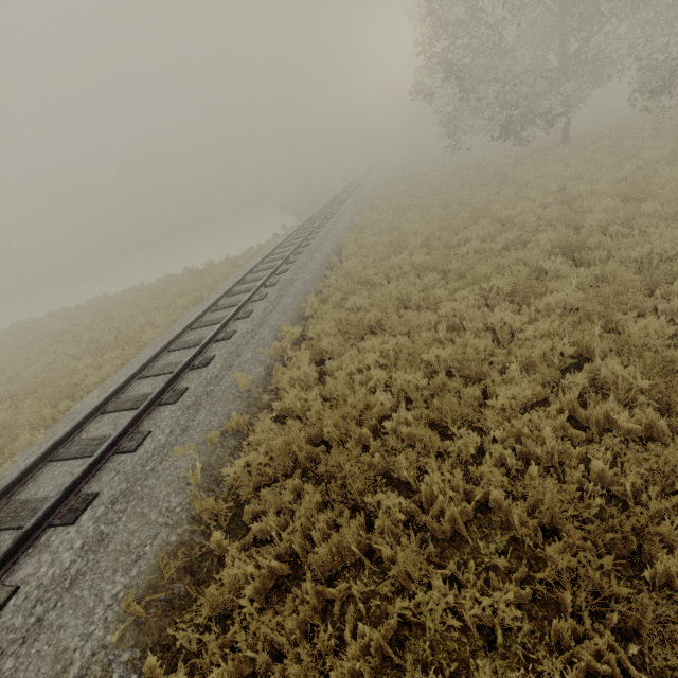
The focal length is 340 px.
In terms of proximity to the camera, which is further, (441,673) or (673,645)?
(441,673)

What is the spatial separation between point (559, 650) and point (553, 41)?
94.7ft

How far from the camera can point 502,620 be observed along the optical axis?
2.96 meters

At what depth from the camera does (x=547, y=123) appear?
1652 centimetres

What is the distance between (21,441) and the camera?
24.2 feet

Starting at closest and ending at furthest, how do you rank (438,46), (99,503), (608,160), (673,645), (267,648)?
(673,645), (267,648), (99,503), (608,160), (438,46)

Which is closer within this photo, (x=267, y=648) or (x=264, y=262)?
(x=267, y=648)

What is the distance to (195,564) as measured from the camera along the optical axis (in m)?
4.09

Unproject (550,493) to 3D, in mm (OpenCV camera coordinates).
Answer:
(2048, 1494, 3285)

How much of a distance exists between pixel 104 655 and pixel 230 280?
45.1ft

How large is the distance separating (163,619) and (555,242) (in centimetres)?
1020

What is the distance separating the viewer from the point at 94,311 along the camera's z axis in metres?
19.6

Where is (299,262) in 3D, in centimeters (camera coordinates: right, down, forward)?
(-161, -312, 1378)

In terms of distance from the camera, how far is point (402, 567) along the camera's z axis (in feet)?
10.5

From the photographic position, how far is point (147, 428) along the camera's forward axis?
6.18 metres

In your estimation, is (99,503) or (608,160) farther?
(608,160)

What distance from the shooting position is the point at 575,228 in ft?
30.6

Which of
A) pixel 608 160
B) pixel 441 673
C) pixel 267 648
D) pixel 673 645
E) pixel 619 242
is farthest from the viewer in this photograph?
pixel 608 160

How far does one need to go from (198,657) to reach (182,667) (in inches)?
12.7

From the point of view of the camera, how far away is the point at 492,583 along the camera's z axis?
3.05 metres

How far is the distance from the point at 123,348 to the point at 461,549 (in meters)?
13.5
